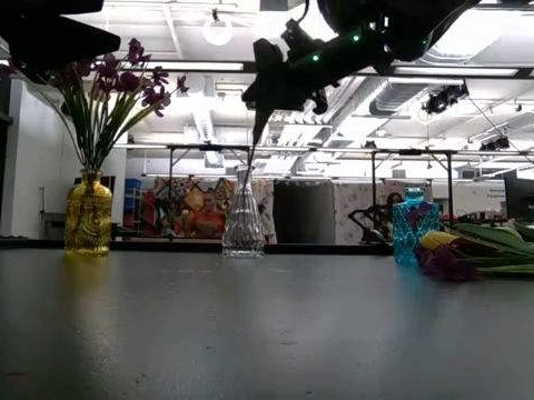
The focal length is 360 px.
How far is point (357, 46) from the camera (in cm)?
46.7
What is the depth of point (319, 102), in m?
0.582
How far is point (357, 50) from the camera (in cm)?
46.9
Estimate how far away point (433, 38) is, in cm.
46.6
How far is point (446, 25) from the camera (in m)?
0.458
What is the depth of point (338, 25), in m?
0.496
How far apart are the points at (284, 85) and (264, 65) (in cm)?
5.5
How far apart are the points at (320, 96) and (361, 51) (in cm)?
12.1
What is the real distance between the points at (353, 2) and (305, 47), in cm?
7.9
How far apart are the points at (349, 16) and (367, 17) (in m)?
0.029
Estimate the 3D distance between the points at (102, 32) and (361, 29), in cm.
32.9
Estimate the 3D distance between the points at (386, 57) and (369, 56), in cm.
2.1
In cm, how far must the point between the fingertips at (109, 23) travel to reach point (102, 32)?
2.7
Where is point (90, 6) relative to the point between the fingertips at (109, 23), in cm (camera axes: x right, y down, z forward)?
-0.2, 0.3, -3.0
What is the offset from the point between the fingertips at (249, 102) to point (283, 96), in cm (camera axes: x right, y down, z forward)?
5.4, -0.8, -1.3
